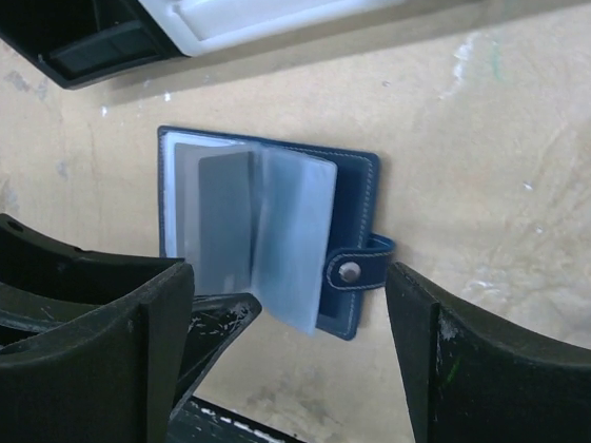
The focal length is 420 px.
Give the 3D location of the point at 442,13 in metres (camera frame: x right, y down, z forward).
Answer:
(0.065, -0.092, 0.182)

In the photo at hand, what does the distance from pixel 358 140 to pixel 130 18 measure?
0.186 m

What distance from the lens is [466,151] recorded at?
0.618 ft

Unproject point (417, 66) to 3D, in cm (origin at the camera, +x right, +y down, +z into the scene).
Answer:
(5.7, -7.2, 19.2)

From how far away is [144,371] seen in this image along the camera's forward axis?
0.100 meters

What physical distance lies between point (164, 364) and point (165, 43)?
0.574 ft

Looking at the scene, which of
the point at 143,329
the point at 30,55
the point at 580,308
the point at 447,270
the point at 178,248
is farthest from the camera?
the point at 30,55

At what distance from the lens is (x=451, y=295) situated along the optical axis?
0.360ft

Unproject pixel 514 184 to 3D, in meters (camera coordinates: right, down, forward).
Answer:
(0.096, -0.016, 0.181)

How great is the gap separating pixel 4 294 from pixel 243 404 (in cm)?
20.2

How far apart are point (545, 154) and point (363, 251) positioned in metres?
0.088

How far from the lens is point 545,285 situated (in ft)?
0.596

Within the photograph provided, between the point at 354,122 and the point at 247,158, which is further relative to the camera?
the point at 247,158

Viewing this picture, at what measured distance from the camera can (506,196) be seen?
18.3 cm

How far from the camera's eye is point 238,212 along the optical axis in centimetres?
24.0

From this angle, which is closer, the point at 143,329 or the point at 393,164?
the point at 143,329

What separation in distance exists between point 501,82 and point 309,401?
0.699 ft

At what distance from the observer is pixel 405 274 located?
0.129m

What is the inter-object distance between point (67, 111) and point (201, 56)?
0.156 metres

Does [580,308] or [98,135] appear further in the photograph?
[98,135]

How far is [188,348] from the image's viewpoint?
19.0cm

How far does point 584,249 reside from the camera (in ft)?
0.563

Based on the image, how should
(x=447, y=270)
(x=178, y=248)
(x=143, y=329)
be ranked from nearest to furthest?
(x=143, y=329) < (x=447, y=270) < (x=178, y=248)
